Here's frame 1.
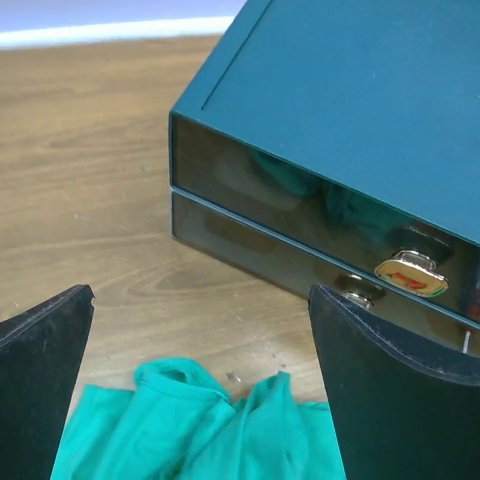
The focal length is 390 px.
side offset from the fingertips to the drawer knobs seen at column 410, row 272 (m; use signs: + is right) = 0.123
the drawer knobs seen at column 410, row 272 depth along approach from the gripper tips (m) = 0.055
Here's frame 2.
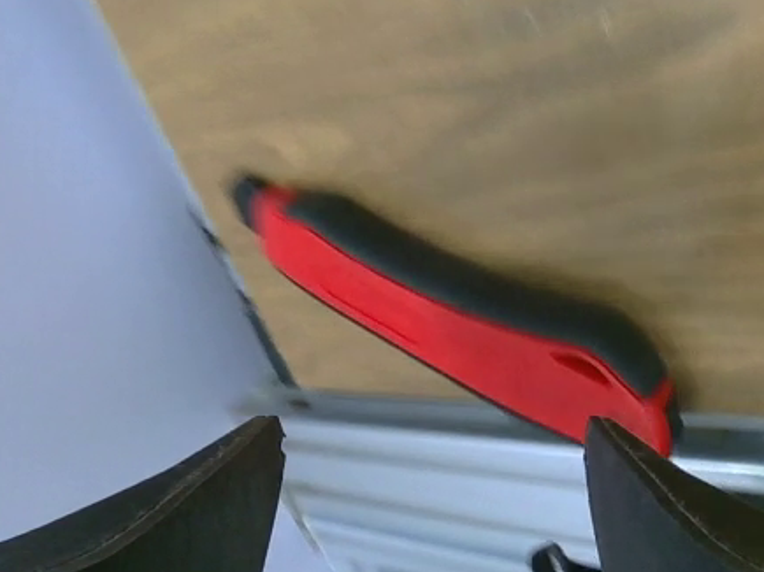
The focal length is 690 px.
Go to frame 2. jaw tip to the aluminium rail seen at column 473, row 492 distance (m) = 0.128
